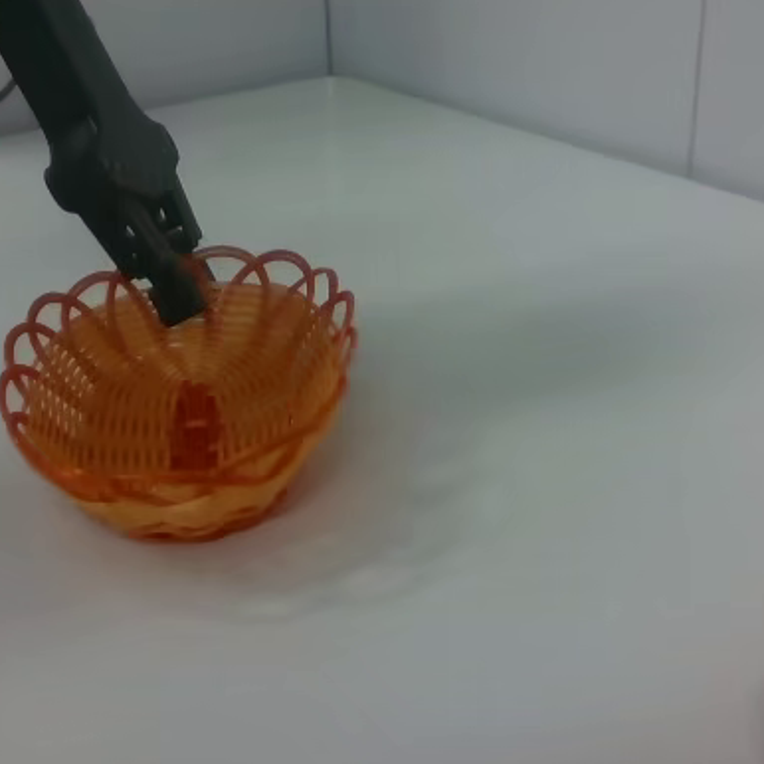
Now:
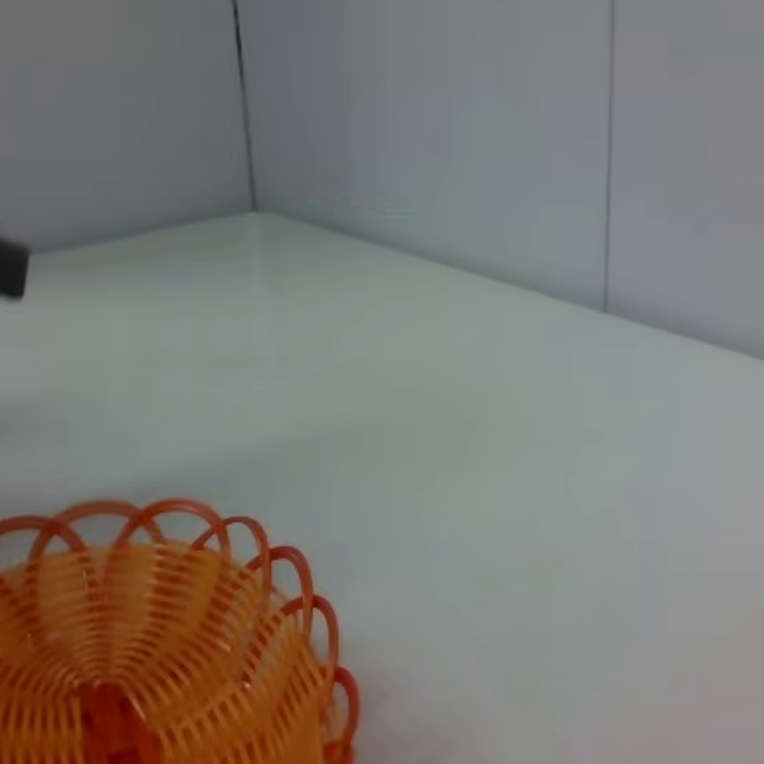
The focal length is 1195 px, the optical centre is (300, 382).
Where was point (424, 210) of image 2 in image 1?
[505, 75]
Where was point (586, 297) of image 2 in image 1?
[668, 166]
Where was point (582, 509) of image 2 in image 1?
[654, 368]
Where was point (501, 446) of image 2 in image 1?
[575, 307]
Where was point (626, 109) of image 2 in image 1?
out of view
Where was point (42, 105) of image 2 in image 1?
out of view
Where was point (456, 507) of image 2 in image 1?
[528, 363]
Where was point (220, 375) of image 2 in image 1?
[297, 234]
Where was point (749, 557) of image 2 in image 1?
out of view
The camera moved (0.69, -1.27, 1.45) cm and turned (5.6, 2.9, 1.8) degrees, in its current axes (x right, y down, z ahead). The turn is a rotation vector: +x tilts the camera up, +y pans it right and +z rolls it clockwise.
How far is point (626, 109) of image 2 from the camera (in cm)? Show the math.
Match in image 1: out of view, so can't triangulate
Depth ~ 66.7 cm
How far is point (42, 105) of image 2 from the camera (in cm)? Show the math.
Match in image 1: out of view, so can't triangulate
Depth ~ 95.5 cm
